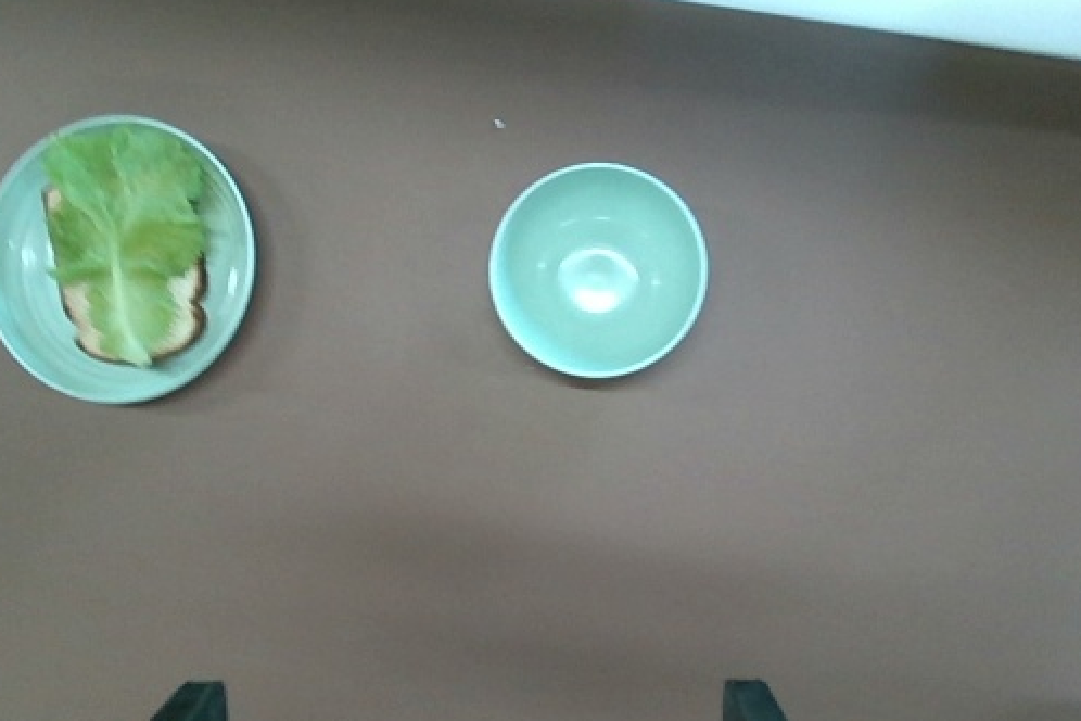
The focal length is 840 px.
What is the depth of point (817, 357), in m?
0.57
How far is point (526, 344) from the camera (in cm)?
53.2
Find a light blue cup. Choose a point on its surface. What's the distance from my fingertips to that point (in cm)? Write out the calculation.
Where the fingertips would meet: pixel (477, 699), depth: about 16.4 cm
Light blue cup: pixel (598, 257), depth: about 56.5 cm
Forward = object depth - fingertip depth = 56.5 - 16.4 = 40.1 cm
Right of the fingertips: about 5.6 cm
Down from the fingertips: about -14.5 cm
Distance = sqrt(forward^2 + right^2 + down^2) = sqrt(40.1^2 + 5.6^2 + (-14.5)^2) = 43.0 cm
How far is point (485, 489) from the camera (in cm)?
58.2
